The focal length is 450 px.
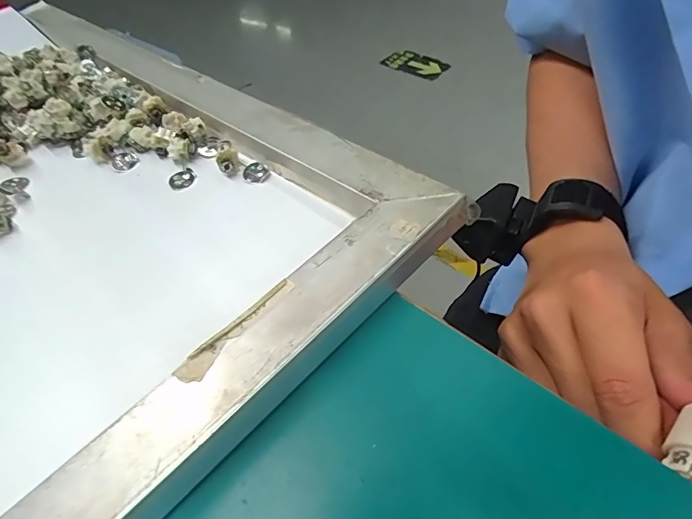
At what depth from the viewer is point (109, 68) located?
13.54 inches

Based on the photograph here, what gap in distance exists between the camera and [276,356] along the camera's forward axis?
0.532ft

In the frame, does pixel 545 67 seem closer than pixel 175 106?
No

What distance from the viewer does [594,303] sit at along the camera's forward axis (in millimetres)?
182

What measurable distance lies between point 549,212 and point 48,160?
0.328m

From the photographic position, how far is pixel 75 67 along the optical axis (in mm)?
339

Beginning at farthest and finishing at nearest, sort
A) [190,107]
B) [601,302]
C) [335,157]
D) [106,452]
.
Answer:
[190,107] → [335,157] → [601,302] → [106,452]

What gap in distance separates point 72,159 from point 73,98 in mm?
47

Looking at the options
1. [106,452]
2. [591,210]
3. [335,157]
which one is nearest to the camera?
[106,452]

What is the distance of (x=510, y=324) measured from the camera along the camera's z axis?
0.218 metres

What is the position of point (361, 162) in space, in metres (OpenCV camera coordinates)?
(0.008, -0.049, 0.228)

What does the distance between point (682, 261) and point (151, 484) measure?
0.289 m

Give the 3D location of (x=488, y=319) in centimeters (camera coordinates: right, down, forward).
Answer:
(11.4, 4.8, 36.5)

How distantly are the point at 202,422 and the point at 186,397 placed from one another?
0.012 meters

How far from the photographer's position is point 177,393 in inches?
6.22

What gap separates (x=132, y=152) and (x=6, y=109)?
11.5 centimetres

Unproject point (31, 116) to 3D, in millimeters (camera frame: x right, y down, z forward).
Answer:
(-219, -99, 316)

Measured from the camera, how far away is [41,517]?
0.444ft

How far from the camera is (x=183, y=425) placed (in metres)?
0.150

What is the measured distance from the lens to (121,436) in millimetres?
150

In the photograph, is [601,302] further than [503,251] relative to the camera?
No

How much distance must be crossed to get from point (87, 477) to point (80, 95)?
278mm

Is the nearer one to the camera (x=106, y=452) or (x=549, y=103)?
(x=106, y=452)
